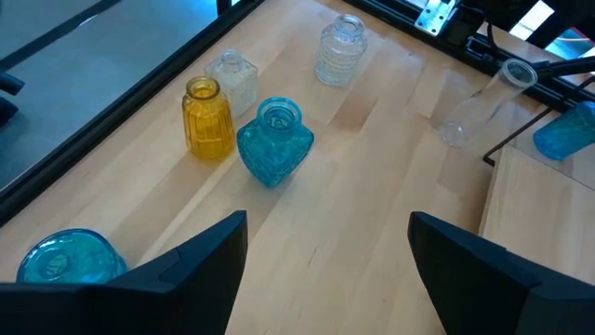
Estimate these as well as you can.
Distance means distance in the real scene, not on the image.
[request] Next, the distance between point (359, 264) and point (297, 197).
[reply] About 11.8 centimeters.
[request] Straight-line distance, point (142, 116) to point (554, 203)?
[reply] About 60.2 centimeters.
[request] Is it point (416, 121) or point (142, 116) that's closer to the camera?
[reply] Point (142, 116).
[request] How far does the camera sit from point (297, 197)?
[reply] About 41.1 centimeters.
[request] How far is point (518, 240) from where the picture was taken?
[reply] About 38.6 centimeters.
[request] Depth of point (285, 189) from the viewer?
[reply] About 41.4 centimeters.
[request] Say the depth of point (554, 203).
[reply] About 42.5 centimeters.
